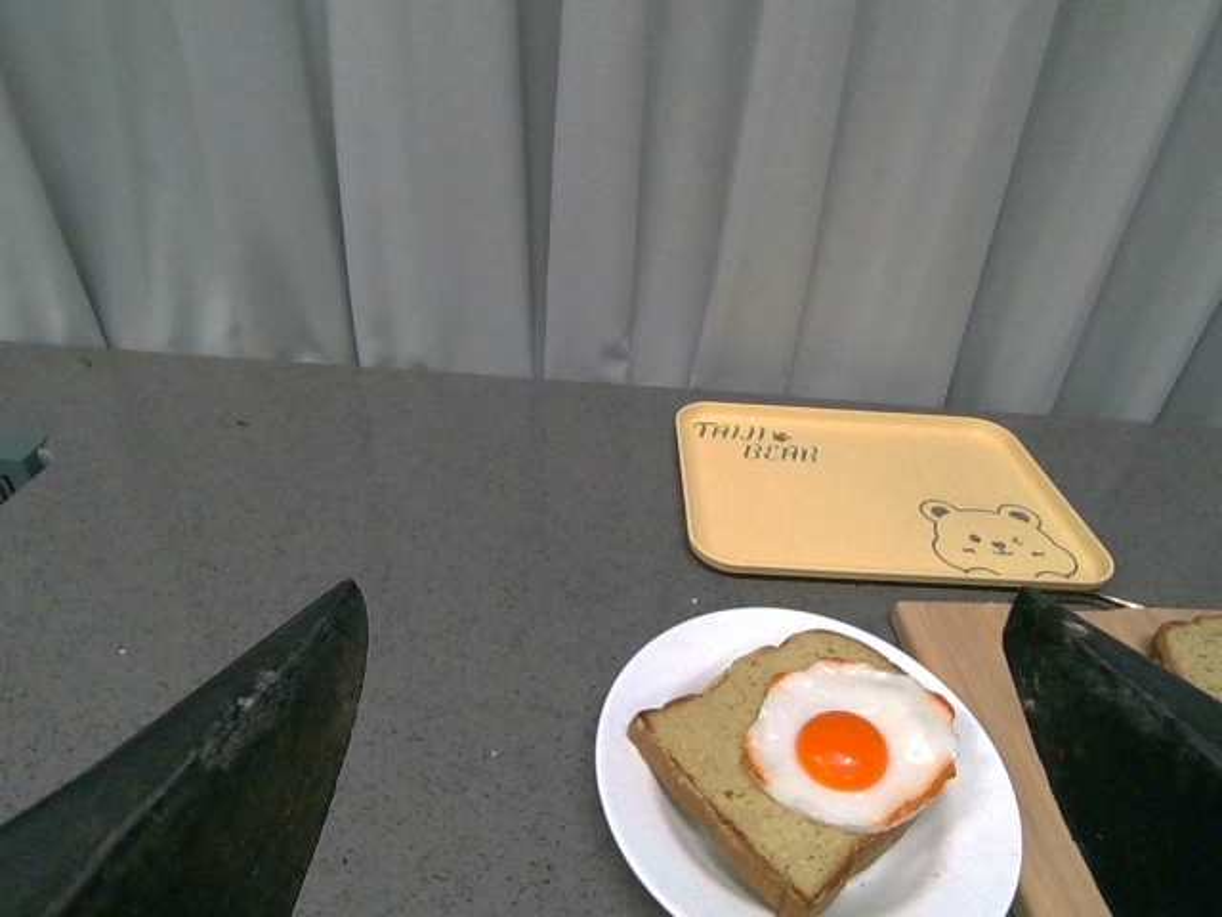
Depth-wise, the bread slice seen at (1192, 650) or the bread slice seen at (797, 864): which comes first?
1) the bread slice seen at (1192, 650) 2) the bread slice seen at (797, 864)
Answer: 2) the bread slice seen at (797, 864)
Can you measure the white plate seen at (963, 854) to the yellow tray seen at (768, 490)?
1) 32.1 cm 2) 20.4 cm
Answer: 1) 32.1 cm
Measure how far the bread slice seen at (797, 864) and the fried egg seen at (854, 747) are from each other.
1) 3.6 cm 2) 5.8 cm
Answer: 2) 5.8 cm
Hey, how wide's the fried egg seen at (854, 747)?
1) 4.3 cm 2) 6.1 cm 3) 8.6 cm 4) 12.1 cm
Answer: 3) 8.6 cm
